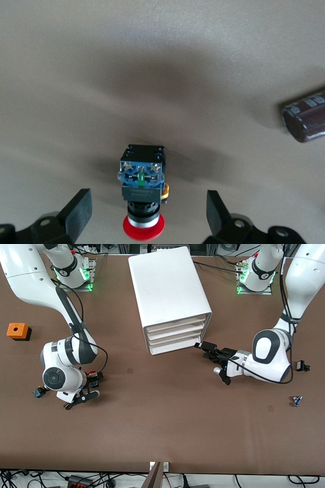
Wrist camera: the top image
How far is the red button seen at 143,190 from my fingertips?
1.2 centimetres
